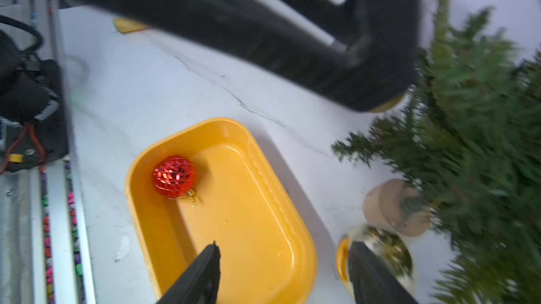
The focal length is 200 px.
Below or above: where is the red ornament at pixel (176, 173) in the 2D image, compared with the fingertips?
In the 2D image, the red ornament at pixel (176, 173) is above the fingertips.
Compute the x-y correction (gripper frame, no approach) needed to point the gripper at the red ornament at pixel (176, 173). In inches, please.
The gripper should go 5.7 in left and 2.7 in down.
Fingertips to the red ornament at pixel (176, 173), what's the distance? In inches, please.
I estimate 8.8 in.
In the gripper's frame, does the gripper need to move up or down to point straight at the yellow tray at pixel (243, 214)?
In the gripper's frame, pointing straight at the yellow tray at pixel (243, 214) requires the gripper to move down.
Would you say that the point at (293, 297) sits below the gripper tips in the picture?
Yes.
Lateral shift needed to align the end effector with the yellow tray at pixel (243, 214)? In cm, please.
Around 6.1 cm left.
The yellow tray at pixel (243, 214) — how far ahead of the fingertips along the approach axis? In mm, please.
Around 160 mm forward.
